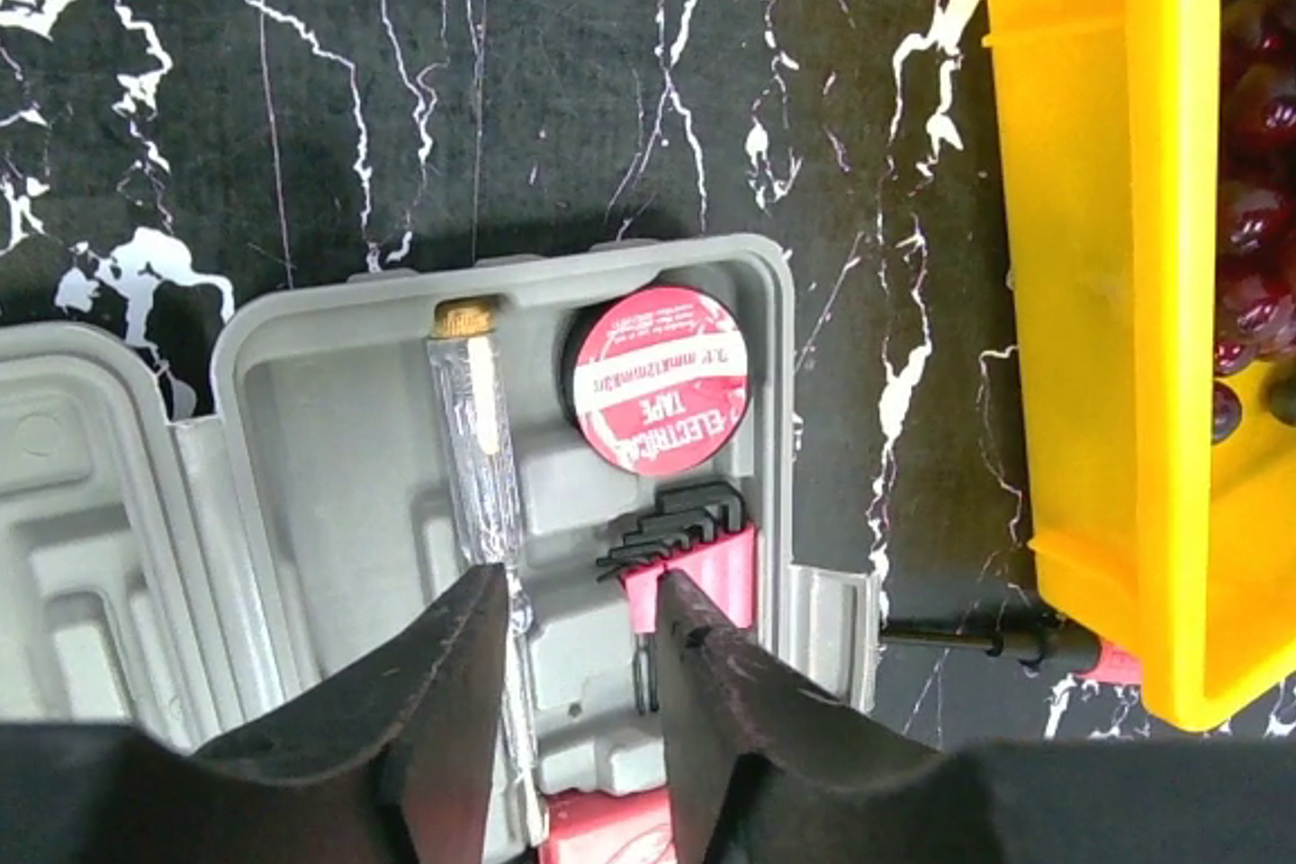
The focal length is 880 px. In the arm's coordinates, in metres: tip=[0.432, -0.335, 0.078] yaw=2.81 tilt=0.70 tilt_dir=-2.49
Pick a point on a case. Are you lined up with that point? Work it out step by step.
Case: pixel (82, 556)
Where the gripper would land if lowered vertically: (487, 503)
Error right in the image ≈ -0.078 m
Error up in the image ≈ -0.001 m
Image right, in the arm's axes = (cos(yaw), sin(yaw)) = (cos(2.81), sin(2.81)) = (-0.946, 0.326)
Image up, in the arm's axes = (-sin(yaw), cos(yaw)) = (-0.326, -0.946)
Move = error right × image right + error up × image up = -0.078 × (-0.946, 0.326) + (-0.001) × (-0.326, -0.946) = (0.074, -0.024) m
Goal = tip + move = (0.432, -0.335) + (0.074, -0.024) = (0.506, -0.359) m
Length of the move = √(0.074² + (-0.024)²) = 0.078 m
Lined up (within 0.02 m)? 0.078 ≥ 0.02, so no
